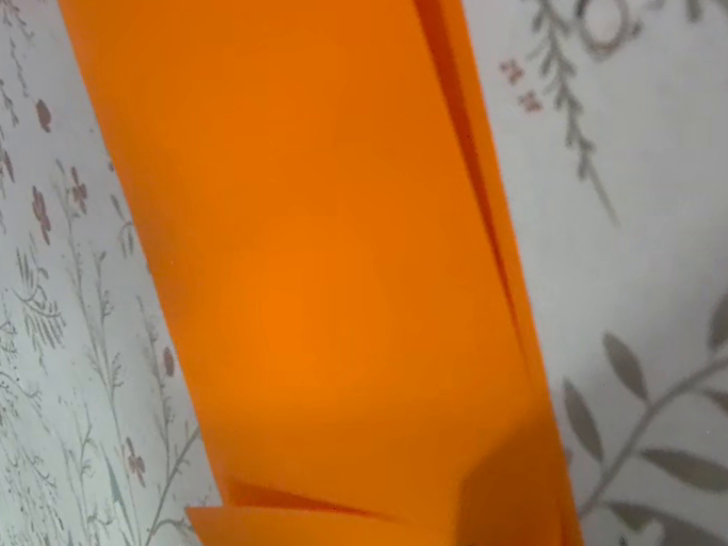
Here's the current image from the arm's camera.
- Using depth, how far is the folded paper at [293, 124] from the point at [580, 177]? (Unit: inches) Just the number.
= 2.0
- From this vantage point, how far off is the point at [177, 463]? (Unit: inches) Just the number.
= 7.7
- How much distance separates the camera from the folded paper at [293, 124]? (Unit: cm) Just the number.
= 10.8
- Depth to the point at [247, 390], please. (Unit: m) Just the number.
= 0.145
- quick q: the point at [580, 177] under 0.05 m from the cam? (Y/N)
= N
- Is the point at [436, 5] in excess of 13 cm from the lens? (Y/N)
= N
